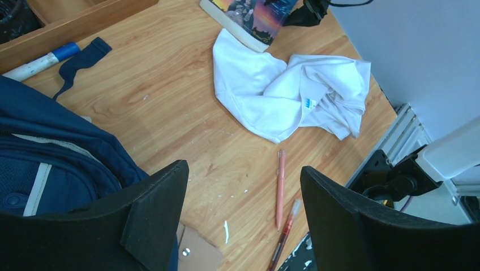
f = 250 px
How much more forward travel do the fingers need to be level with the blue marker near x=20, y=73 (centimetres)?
16.4
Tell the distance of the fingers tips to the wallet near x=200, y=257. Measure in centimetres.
24.6
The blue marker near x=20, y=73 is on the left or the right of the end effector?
left
